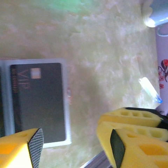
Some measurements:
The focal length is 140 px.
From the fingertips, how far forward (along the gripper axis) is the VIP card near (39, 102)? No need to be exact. 2 inches
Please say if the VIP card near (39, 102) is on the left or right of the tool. left
